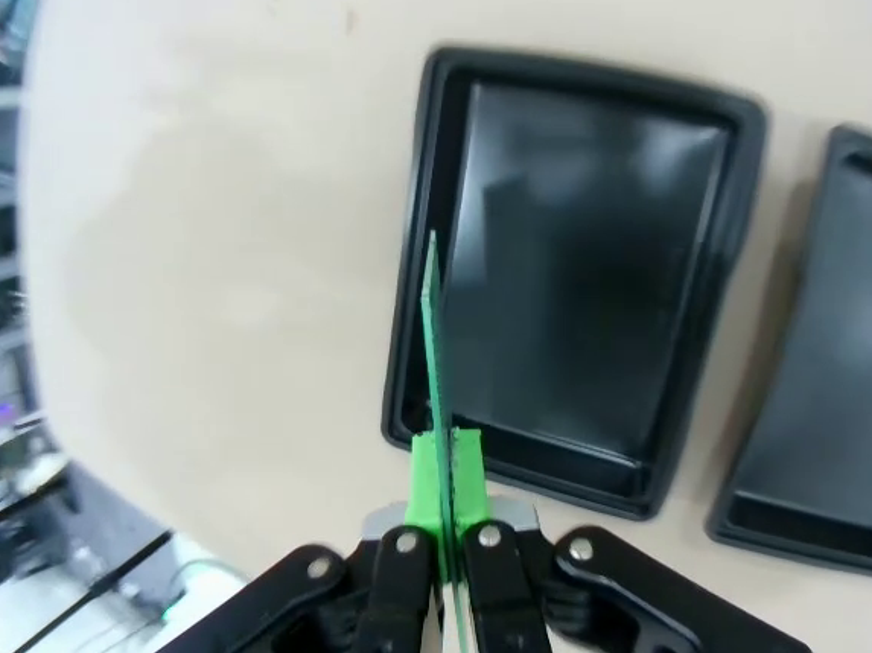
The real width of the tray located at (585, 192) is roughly 13 centimetres.
